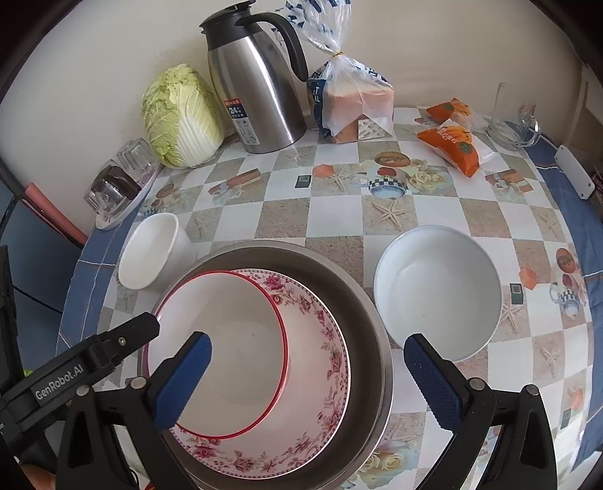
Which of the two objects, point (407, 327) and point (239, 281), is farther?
point (407, 327)

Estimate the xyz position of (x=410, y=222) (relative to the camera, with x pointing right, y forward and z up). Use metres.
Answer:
(0.122, 0.247, 0.051)

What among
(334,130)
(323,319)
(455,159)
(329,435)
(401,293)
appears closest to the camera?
(329,435)

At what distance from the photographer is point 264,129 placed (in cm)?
32.9

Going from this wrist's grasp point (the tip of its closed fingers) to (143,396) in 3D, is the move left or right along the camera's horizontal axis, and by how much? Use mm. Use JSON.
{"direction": "left", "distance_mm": 58}

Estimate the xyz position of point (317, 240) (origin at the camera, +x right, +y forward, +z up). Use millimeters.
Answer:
(13, 265, 29)

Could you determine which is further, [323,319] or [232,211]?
[232,211]

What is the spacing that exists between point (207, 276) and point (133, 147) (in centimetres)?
52.4

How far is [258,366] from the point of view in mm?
181

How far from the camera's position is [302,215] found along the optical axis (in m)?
0.286

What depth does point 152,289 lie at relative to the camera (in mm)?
231

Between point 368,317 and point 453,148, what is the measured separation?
0.896ft

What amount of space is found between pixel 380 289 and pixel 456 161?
0.238 metres

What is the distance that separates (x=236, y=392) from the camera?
17.3 centimetres

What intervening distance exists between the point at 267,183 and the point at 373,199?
15.7 cm

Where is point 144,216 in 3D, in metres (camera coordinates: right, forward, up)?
(-0.330, 0.384, 0.102)

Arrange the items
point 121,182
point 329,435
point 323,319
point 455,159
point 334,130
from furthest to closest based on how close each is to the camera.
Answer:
point 121,182
point 334,130
point 455,159
point 323,319
point 329,435

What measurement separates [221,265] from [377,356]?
0.162m

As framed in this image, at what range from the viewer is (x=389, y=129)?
0.995 ft

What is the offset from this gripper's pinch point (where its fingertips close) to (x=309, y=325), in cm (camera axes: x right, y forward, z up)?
(0.2, 5.4, -1.2)

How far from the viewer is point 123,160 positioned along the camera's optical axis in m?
0.413

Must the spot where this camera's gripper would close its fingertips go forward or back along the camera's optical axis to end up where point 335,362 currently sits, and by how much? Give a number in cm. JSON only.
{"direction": "forward", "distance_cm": 3.0}

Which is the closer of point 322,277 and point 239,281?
point 239,281

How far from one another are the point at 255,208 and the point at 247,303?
0.569ft

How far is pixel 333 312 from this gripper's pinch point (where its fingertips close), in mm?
50

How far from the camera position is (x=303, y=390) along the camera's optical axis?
164 millimetres

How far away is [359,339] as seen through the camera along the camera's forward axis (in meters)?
0.157
